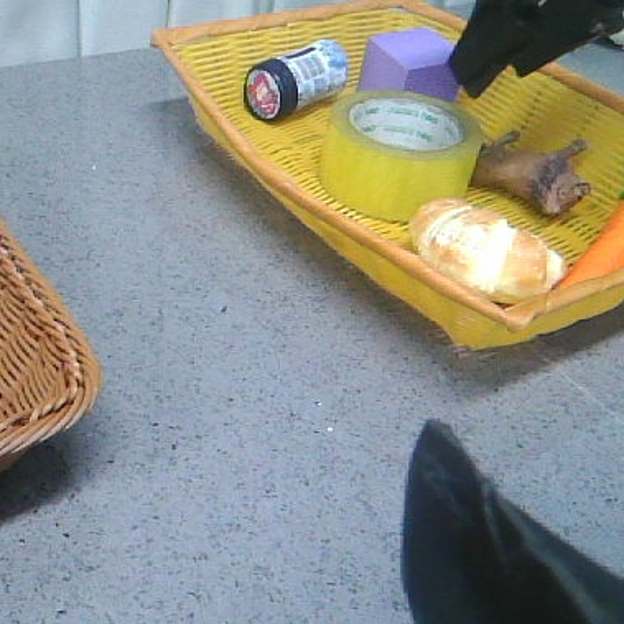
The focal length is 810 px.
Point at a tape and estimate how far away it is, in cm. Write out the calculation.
Location: (399, 150)
Opposite edges: (324, 137), (471, 174)
Size in pixels = √((471 - 324)² + (174 - 137)²) = 152 px
True size ≈ 10.5 cm
Depth = focal length · true size / size in pixels = 810 · 10.5 / 152 = 56.0 cm
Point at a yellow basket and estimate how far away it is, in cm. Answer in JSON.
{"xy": [554, 106], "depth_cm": 64.1}
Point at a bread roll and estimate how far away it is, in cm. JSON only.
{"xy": [470, 244], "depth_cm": 47.1}
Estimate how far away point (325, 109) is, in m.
0.693
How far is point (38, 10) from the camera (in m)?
0.725
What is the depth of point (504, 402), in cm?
45.3
